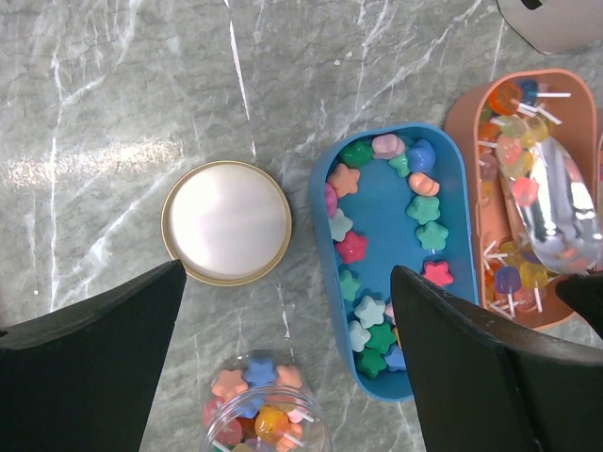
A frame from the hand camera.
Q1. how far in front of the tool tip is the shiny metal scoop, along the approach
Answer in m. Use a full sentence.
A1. Looking down the gripper's axis, the fingertips are behind the shiny metal scoop by 0.087 metres.

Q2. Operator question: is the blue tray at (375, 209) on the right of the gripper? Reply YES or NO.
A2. YES

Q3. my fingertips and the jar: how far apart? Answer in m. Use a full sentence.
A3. The distance from the fingertips to the jar is 0.155 metres.

